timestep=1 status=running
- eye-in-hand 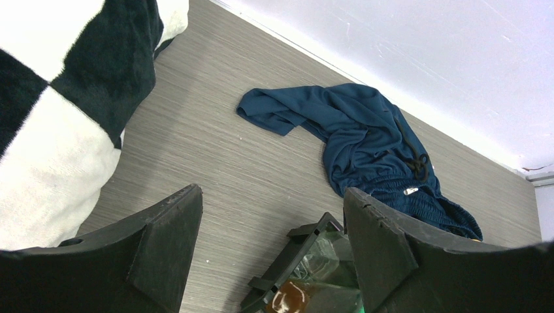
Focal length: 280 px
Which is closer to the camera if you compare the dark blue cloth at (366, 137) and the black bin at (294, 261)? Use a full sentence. Depth-wise, of the dark blue cloth at (366, 137) and the black bin at (294, 261), the nearer is the black bin.
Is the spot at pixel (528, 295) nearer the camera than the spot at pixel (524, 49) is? yes
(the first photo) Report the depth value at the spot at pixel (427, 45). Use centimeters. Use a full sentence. Judging by eye, the spot at pixel (427, 45) is 51 centimetres from the camera.
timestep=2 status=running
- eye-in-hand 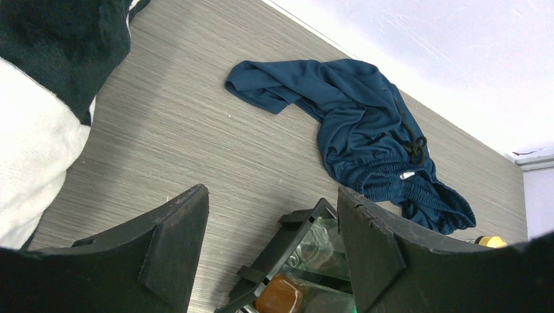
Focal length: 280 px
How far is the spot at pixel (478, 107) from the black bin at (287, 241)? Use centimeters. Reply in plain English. Straight-line distance, the spot at pixel (478, 107) to the black bin at (287, 241): 58 centimetres.
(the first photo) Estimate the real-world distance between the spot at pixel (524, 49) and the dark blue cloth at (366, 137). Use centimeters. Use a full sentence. As the crow flies, the spot at pixel (524, 49) to the dark blue cloth at (366, 137) is 30 centimetres.
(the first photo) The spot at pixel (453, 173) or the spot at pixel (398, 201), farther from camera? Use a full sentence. Ranking the spot at pixel (453, 173) and the spot at pixel (398, 201) by depth, the farther comes out as the spot at pixel (453, 173).
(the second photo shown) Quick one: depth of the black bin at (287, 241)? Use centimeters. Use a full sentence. The photo places the black bin at (287, 241) at a depth of 35 centimetres.
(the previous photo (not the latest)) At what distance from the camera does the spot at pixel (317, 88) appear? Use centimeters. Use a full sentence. The photo places the spot at pixel (317, 88) at a depth of 50 centimetres.
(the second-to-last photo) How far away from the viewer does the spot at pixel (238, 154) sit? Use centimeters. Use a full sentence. The range from the camera to the spot at pixel (238, 154) is 44 centimetres.
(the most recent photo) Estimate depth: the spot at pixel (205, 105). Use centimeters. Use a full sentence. Seen from the camera, the spot at pixel (205, 105) lies at a depth of 39 centimetres.
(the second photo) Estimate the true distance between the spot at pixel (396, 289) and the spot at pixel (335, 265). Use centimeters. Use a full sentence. The real-world distance between the spot at pixel (396, 289) and the spot at pixel (335, 265) is approximately 28 centimetres.
